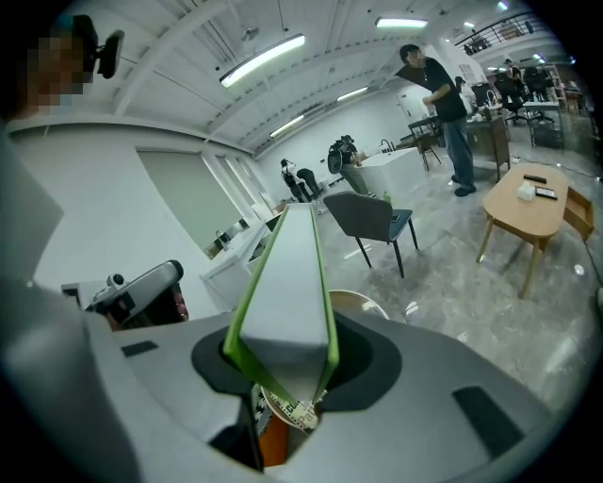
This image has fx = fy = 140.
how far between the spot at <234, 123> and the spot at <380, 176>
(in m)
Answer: 3.28
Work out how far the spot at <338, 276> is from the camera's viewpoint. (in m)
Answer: 1.39
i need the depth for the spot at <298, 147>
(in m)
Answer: 4.37
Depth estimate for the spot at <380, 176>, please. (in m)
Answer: 2.00
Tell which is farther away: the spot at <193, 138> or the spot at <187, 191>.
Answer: spot at <193, 138>
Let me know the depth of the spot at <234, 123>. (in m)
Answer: 2.58
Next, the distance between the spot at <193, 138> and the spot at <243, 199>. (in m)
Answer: 1.56
